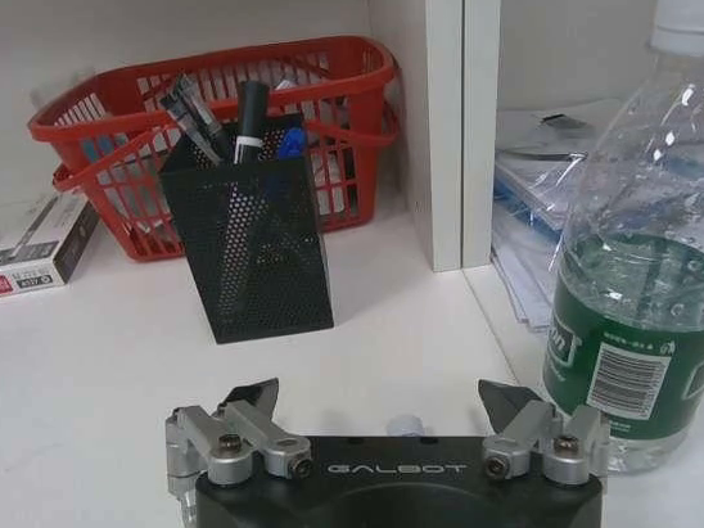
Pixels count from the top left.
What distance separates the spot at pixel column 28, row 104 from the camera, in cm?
47.9
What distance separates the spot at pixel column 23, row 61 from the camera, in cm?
45.8
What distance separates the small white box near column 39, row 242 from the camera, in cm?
39.7
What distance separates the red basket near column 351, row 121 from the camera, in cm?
34.3
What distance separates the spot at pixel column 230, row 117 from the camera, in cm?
31.1
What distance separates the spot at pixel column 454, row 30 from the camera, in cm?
25.3
